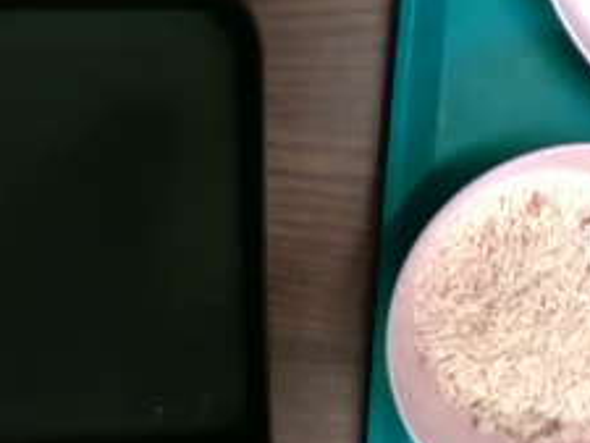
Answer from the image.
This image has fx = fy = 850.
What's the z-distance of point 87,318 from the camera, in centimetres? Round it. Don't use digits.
thirty centimetres

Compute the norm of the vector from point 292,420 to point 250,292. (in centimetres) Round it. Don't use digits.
five centimetres

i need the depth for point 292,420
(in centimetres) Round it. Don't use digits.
thirty-one centimetres

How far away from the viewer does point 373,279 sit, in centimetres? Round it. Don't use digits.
thirty centimetres

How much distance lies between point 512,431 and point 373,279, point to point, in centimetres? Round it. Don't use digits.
seven centimetres

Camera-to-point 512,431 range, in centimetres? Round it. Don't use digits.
twenty-nine centimetres

